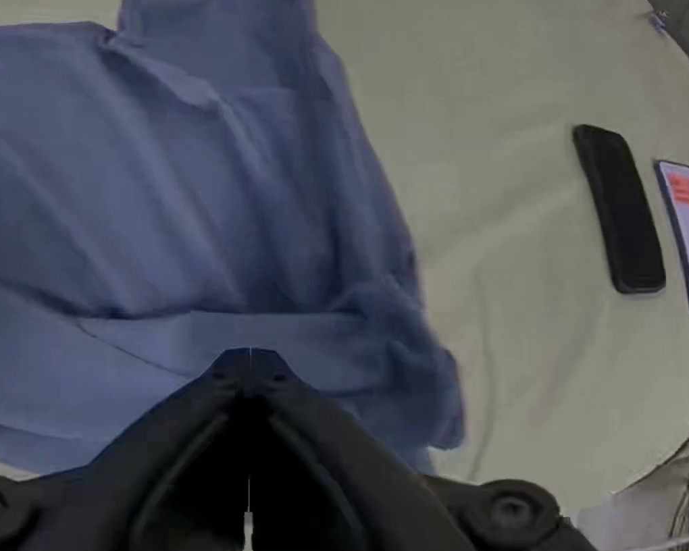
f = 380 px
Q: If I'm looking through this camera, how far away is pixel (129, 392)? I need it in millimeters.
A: approx. 163 mm
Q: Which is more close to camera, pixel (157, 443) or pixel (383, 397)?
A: pixel (157, 443)
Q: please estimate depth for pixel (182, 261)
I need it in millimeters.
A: approx. 190 mm
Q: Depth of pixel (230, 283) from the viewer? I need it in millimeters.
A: approx. 193 mm
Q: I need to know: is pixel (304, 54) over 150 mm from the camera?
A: yes
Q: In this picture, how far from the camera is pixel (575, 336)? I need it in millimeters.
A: approx. 236 mm
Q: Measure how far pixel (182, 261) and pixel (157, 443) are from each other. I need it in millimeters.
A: approx. 141 mm
